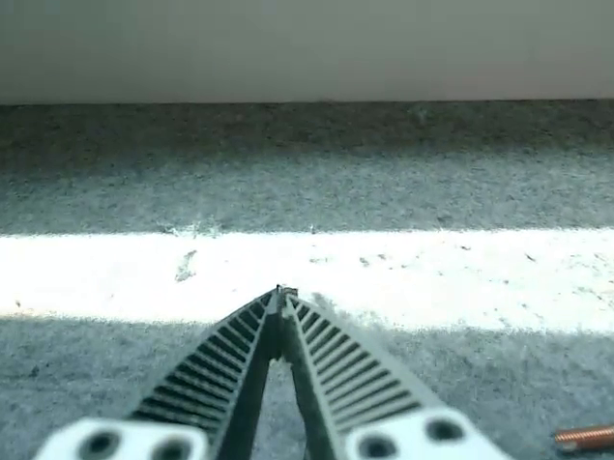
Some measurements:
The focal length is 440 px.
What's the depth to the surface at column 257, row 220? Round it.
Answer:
0.32 m
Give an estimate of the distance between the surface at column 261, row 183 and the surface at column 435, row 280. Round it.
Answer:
0.16 m
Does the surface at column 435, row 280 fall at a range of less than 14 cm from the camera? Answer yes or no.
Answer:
no
